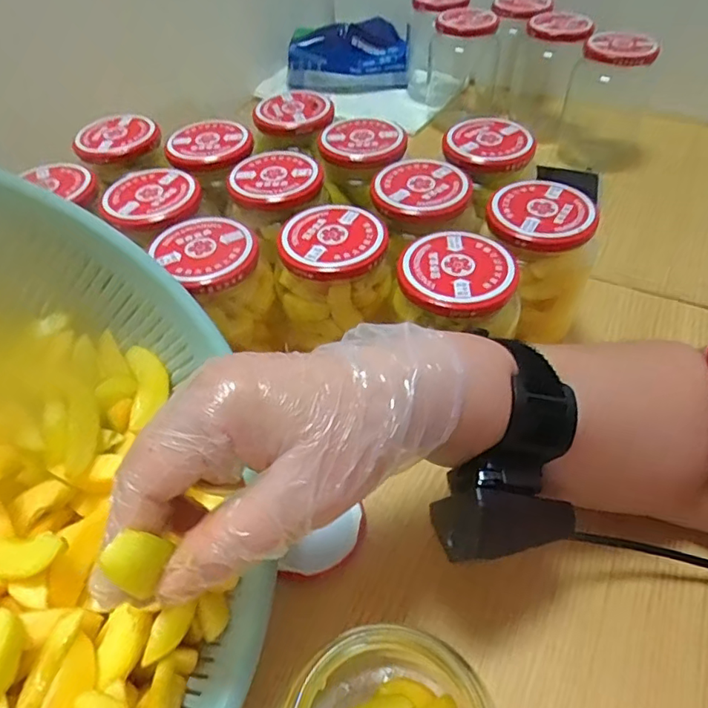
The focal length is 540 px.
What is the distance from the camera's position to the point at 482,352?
0.806ft

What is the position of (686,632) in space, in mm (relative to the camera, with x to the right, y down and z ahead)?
(181, 152, 298)

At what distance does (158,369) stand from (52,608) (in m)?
0.130

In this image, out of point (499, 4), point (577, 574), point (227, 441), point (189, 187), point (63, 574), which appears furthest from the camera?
point (499, 4)

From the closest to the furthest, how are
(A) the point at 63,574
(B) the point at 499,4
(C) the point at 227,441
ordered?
1. (C) the point at 227,441
2. (A) the point at 63,574
3. (B) the point at 499,4

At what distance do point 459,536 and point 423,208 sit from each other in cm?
22.1

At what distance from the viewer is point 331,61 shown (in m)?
0.755

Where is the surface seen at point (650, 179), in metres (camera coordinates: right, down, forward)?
(0.326, -0.191, 0.598)

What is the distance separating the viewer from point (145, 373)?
0.313 meters

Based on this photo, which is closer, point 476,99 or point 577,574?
point 577,574

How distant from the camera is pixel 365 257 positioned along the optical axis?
33.8cm

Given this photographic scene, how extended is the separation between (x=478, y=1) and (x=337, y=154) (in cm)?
42.6

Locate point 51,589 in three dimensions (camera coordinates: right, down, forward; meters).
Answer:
(-0.137, 0.107, 0.247)

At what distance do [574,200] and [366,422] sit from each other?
0.838 ft

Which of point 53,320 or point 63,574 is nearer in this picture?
point 63,574

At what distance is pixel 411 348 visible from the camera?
22.4 centimetres

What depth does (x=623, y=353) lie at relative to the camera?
0.290m

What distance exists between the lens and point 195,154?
43.6cm

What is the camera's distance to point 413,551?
328mm

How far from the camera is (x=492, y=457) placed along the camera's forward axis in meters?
0.253

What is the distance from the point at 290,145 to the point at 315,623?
0.391 m

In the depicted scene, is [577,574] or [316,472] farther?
[577,574]

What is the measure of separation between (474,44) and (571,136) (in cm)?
15.7
